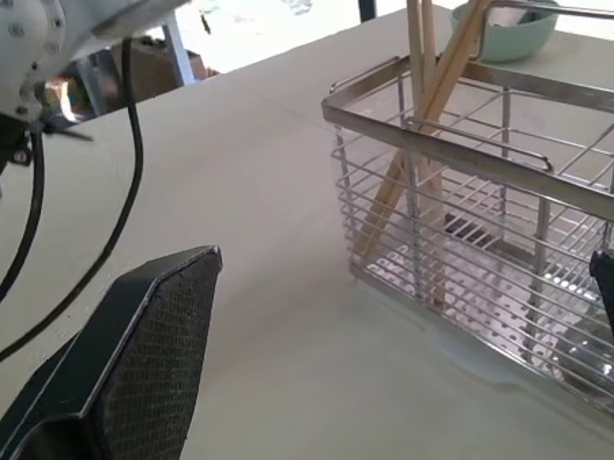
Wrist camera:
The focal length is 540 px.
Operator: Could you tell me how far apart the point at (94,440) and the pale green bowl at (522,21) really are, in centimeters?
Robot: 74.0 cm
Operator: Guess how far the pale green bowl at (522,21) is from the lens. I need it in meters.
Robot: 0.672 m
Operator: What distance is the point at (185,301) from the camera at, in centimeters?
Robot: 8.5 cm
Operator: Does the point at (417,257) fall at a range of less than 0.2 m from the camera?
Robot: nope
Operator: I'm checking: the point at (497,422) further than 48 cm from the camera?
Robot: nope
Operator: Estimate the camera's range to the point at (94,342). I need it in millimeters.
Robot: 66 mm
